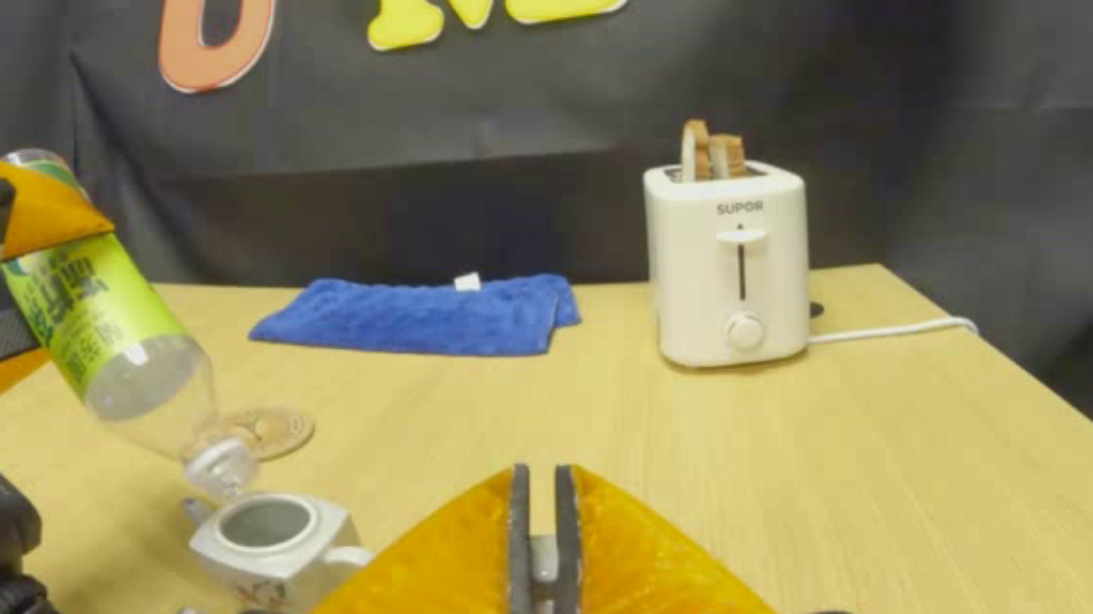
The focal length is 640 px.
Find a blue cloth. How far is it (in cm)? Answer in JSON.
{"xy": [421, 311], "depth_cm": 71.0}
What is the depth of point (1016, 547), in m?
0.200
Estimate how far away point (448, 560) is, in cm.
10.0
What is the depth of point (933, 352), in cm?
44.7
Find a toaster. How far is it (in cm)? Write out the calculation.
Position in the image: (730, 263)
Edge pixels: (650, 267), (806, 259)
Apparent size = sqrt((806 - 650)^2 + (267 - 259)^2) = 156 px
Physical size ≈ 12.6 cm
Depth = focal length * physical size / apparent size = 640 * 12.6 / 156 = 51.7 cm
